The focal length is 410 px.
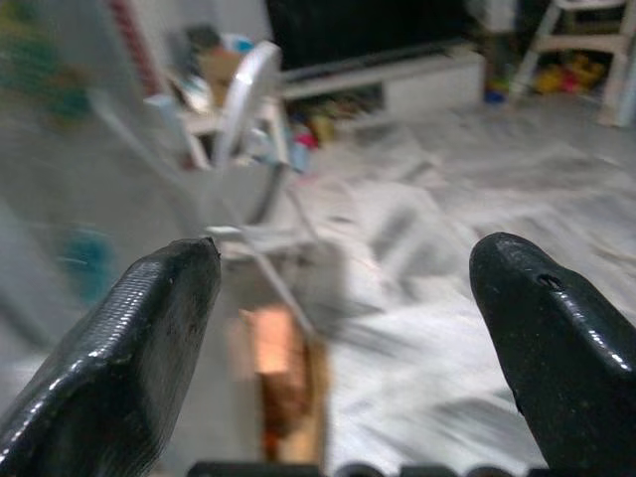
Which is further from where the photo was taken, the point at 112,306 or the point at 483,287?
the point at 483,287

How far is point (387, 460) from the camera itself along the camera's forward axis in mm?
879

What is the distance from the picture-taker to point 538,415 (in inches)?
2.91

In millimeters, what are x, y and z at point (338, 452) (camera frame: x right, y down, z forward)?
(42, 483, 913)

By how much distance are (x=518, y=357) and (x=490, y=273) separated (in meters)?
0.02

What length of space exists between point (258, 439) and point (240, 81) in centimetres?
69.2

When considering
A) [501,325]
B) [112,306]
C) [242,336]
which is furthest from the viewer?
[242,336]

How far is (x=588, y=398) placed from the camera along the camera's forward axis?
0.203 ft

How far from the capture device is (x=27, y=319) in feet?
1.10

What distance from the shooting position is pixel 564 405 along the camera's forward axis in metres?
0.07

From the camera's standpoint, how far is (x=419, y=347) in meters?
1.08

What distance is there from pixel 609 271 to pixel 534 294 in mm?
1368

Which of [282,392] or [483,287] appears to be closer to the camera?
[483,287]

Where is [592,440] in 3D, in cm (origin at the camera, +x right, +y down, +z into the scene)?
(4.2, 3.1, 6.2)

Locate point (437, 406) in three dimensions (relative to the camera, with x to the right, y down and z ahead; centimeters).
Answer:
(27.6, 39.4, 94.6)

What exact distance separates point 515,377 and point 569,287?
0.074ft

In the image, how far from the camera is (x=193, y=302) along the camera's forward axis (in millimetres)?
84

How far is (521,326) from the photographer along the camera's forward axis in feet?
0.26

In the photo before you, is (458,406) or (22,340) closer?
(22,340)

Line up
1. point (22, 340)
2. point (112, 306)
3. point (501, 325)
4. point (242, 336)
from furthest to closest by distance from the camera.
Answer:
point (242, 336), point (22, 340), point (501, 325), point (112, 306)

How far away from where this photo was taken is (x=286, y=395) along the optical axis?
929mm

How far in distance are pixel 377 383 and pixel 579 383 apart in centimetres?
102.9
